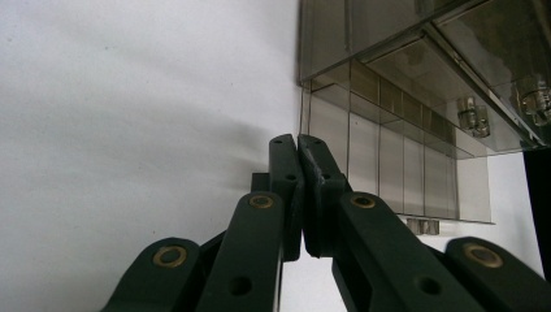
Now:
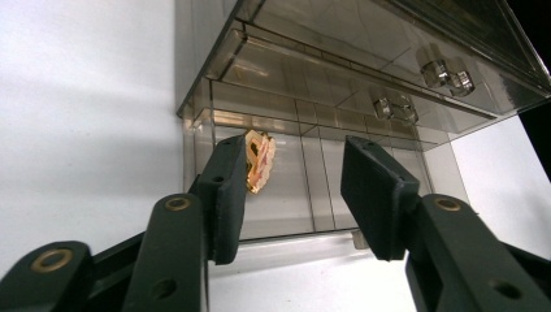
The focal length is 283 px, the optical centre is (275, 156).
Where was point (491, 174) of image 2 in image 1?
[496, 191]
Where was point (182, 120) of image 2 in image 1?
[302, 88]
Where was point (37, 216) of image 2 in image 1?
[195, 153]
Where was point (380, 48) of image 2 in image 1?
[509, 70]
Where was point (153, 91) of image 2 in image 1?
[280, 54]
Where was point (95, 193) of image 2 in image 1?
[235, 141]
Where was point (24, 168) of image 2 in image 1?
[187, 105]
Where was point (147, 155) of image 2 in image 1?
[272, 115]
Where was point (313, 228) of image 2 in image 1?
hidden
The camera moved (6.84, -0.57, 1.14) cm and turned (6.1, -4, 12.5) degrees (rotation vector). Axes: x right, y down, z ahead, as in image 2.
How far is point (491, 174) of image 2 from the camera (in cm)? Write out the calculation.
Match in image 1: (496, 191)
Lens distortion: small
With the camera's turn undone = (496, 191) rotated by (-6.1, 4, -12.5) degrees = (538, 170)
Disparity in x = 538 - 491 = 47 px
Pixels from centre = 538 - 275 = 263 px
Depth = (focal length * move right - pixels from centre * move ahead) / disparity = (283 * 6.84 - 263 * 1.14) / 47 = (1935.72 - 299.82) / 47 = 1635.9 / 47 = 34.8 cm
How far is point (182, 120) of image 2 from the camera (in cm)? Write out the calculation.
Match in image 1: (302, 88)
Lens distortion: small
With the camera's turn undone = (302, 88) rotated by (-6.1, 4, -12.5) degrees = (309, 112)
Disparity in x = 309 - 182 = 127 px
Pixels from centre = 309 - 275 = 34 px
Depth = (focal length * move right - pixels from centre * move ahead) / disparity = (283 * 6.84 - 34 * 1.14) / 127 = (1935.72 - 38.76) / 127 = 1896.96 / 127 = 14.9 cm
